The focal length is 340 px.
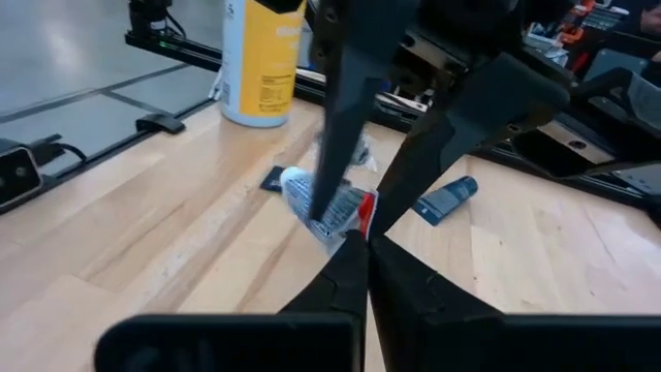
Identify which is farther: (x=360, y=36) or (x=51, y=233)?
(x=51, y=233)

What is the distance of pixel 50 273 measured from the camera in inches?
10.00

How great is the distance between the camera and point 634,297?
1.201ft

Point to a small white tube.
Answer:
(297, 190)

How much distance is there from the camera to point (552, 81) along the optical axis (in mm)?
115

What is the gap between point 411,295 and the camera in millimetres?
65

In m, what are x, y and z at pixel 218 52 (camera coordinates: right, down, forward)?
(-0.236, -0.281, 0.688)

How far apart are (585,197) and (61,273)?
69.0cm

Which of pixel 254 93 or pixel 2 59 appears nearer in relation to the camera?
pixel 254 93

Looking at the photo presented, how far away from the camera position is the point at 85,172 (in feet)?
1.15

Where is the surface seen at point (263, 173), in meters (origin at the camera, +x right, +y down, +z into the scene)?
(-0.085, -0.018, 0.415)

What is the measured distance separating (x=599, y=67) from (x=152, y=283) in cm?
227.3

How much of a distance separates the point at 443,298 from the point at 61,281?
0.30 meters

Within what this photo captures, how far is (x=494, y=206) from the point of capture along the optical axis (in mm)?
463

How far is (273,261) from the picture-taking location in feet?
1.00

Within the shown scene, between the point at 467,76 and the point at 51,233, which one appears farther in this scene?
the point at 51,233

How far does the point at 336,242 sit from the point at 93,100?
9.032 feet

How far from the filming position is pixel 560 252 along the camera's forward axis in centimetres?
40.5
